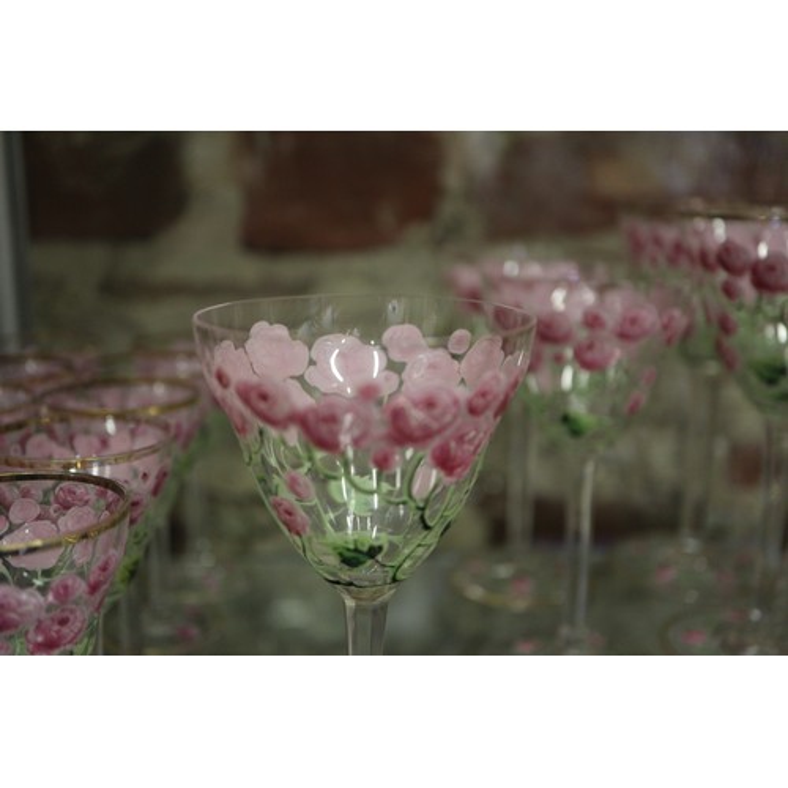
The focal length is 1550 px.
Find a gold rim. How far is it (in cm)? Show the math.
Pixel: (125, 412)
Opposite edges: (41, 401), (199, 396)
Apparent size = sqrt((199 - 41)**2 + (401 - 396)**2) = 158 px
Physical size ~ 5.3 cm
Distance = focal length * physical size / apparent size = 1550 * 5.3 / 158 = 52.0 cm
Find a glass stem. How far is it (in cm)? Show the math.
Pixel: (579, 552)
Opposite edges: (574, 653), (585, 454)
Apparent size = sqrt((585 - 574)**2 + (653 - 454)**2) = 199 px
Physical size ~ 7.6 cm
Distance = focal length * physical size / apparent size = 1550 * 7.6 / 199 = 59.2 cm
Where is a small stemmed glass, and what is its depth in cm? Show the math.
Pixel: (590, 401)
Opposite edges: (564, 653), (599, 268)
Apparent size = sqrt((599 - 564)**2 + (653 - 268)**2) = 387 px
Physical size ~ 14.0 cm
Distance = focal length * physical size / apparent size = 1550 * 14.0 / 387 = 56.1 cm
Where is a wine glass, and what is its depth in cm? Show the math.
Pixel: (695, 407)
Opposite edges: (676, 202), (686, 602)
Apparent size = sqrt((686 - 676)**2 + (602 - 202)**2) = 400 px
Physical size ~ 17.1 cm
Distance = focal length * physical size / apparent size = 1550 * 17.1 / 400 = 66.3 cm
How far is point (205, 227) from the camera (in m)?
0.669
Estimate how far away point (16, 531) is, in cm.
46.2
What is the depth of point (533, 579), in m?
0.654
